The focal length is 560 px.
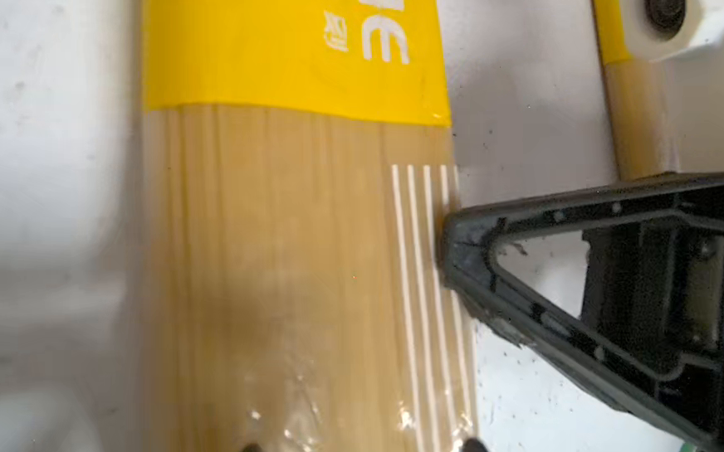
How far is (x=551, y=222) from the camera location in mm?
155

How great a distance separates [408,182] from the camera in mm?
150

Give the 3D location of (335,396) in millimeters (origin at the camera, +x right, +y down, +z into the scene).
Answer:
(-6, 34, 129)

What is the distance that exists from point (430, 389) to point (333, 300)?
0.128 feet

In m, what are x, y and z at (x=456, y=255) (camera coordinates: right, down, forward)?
(0.025, 0.006, 0.153)

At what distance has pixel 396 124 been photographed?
0.149m

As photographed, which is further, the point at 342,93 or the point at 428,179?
the point at 428,179

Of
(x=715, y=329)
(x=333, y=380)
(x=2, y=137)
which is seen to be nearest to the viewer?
(x=2, y=137)

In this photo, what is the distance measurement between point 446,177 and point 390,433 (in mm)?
65

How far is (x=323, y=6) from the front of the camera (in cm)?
13.2

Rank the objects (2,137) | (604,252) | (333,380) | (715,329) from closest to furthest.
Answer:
(2,137), (333,380), (715,329), (604,252)

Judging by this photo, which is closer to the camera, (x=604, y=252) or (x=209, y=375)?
(x=209, y=375)

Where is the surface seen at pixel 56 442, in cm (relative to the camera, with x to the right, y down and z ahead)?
(-5.6, 3.6, 10.9)

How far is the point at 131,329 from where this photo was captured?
4.73 inches

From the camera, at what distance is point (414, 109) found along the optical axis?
0.153 m

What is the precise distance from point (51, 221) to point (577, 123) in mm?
278

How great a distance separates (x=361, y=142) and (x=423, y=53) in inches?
1.47

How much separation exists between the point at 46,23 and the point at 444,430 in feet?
0.423

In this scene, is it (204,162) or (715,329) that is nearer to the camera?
(204,162)

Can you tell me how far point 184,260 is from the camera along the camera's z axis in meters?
0.114

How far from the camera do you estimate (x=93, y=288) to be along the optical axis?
11.4cm

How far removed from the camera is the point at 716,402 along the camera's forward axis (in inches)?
5.89

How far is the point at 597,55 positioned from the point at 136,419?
0.333m
